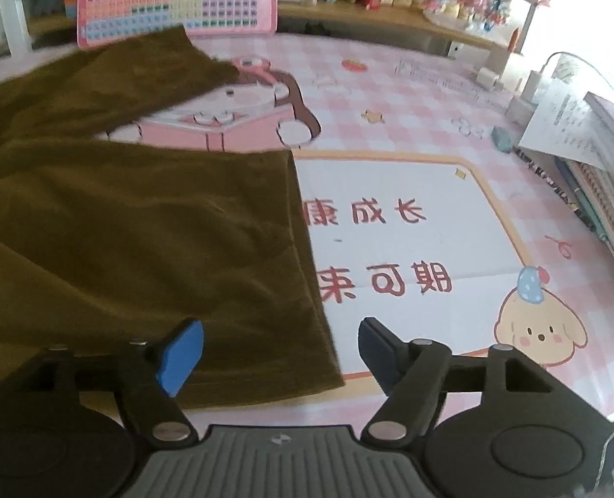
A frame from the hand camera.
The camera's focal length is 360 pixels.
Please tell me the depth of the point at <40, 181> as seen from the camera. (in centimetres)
24.0cm
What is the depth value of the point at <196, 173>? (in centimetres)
26.9cm
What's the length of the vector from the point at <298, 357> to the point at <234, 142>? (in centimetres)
20.4cm
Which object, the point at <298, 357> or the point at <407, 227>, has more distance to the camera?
the point at <407, 227>
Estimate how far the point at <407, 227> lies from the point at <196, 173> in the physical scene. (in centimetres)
16.8cm
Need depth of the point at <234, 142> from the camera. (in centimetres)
31.3cm
